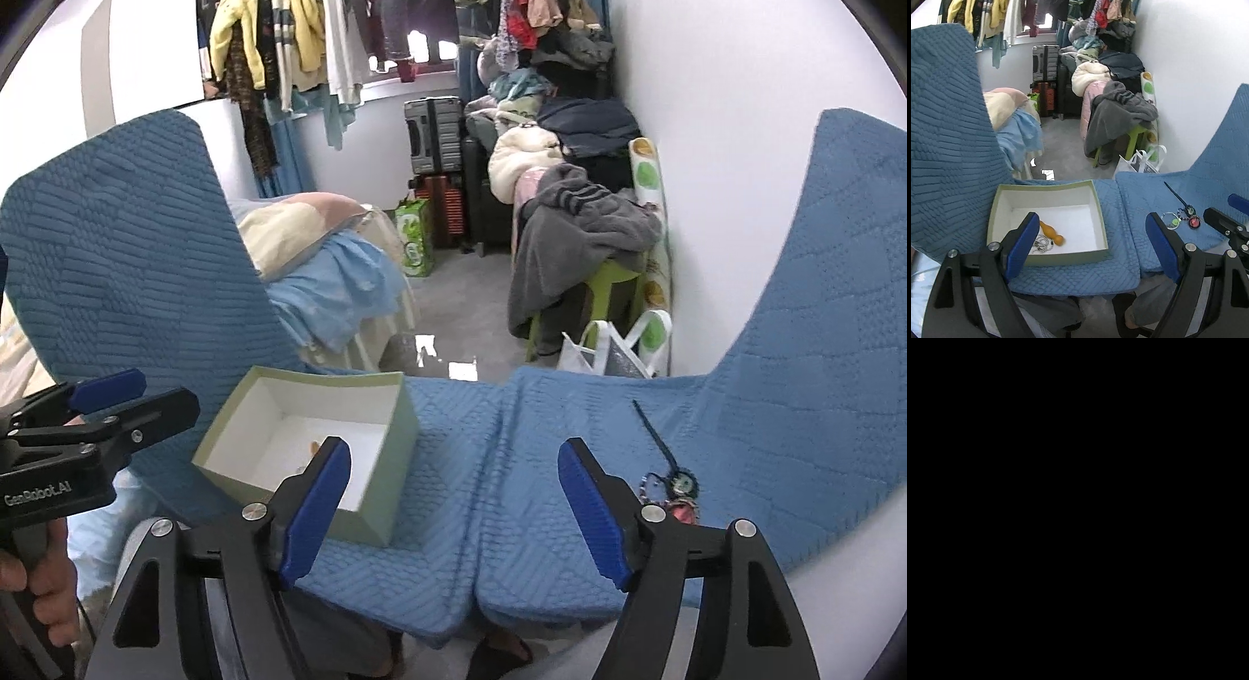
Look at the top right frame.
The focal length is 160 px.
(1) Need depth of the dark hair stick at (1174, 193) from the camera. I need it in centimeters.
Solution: Roughly 51.5cm from the viewpoint.
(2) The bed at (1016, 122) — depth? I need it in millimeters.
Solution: 601mm.
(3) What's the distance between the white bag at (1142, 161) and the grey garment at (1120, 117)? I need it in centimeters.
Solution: Just about 28.8cm.
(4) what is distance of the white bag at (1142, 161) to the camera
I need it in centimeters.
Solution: 68.5cm, roughly.
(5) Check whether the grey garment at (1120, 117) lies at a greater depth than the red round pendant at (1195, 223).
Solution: yes
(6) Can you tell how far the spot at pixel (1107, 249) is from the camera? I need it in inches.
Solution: It's 10.4in away.
